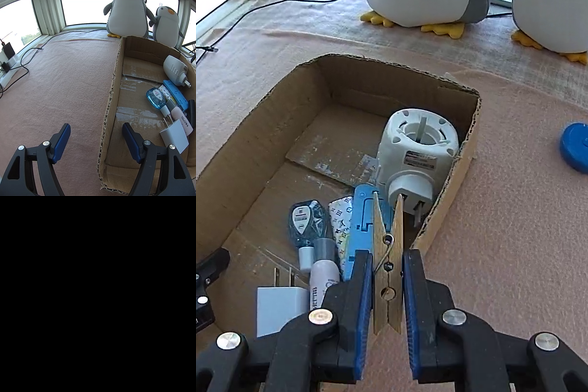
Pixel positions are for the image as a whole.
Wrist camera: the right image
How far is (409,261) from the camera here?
109mm

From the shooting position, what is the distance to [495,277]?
0.198 meters

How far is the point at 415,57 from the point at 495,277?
0.820ft

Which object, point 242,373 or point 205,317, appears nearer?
point 242,373

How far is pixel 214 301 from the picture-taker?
0.211m

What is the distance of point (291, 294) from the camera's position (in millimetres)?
182

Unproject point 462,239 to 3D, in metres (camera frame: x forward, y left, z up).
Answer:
(0.216, -0.052, -0.032)

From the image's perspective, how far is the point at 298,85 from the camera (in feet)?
0.835

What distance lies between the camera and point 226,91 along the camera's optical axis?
0.353 meters

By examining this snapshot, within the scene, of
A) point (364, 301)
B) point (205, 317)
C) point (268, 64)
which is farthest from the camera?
point (268, 64)

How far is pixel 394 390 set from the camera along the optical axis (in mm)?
172

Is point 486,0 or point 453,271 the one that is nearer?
point 453,271

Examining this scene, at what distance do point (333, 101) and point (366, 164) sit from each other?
0.092 metres

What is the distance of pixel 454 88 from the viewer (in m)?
0.205

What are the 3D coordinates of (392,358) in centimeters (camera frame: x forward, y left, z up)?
(18.3, -0.1, -11.0)

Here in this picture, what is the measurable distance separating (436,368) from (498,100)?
266mm

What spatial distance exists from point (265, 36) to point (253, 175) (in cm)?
30.5
